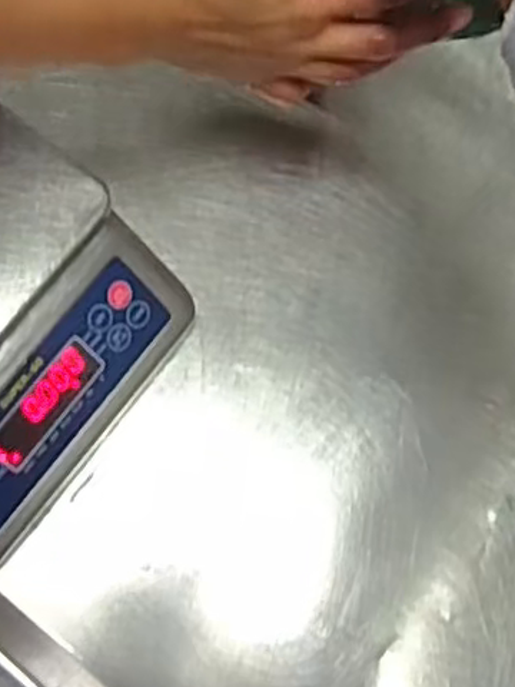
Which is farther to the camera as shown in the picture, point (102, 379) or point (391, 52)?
point (102, 379)

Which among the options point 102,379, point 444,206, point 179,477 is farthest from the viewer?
point 179,477

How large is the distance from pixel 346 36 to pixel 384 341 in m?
0.219

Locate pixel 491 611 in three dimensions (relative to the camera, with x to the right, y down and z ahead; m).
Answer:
(0.147, 0.172, 0.588)

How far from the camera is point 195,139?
0.642 metres

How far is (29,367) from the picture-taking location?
0.521 m

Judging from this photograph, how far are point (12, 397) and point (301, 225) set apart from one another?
23.6 centimetres

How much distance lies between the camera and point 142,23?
1.432ft

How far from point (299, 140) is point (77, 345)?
22.2 centimetres

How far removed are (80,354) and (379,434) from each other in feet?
0.669

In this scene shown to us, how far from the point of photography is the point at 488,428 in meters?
0.614

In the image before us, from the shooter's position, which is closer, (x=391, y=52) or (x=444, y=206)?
(x=391, y=52)

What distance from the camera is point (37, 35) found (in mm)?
415

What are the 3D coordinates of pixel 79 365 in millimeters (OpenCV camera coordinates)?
(-109, 14, 540)

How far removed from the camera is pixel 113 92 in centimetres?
64.3

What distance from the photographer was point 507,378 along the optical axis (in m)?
0.617

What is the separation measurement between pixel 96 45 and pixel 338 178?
0.246 m

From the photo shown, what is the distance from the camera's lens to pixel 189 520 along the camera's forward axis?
92.3 centimetres

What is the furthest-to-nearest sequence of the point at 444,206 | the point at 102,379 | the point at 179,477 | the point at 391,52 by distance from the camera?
the point at 179,477 → the point at 444,206 → the point at 102,379 → the point at 391,52

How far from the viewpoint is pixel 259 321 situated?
24.22 inches

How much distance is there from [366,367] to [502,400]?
91 millimetres

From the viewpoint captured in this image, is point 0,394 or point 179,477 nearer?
point 0,394

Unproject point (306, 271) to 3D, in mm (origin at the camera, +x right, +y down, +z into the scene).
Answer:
(32, -49, 626)
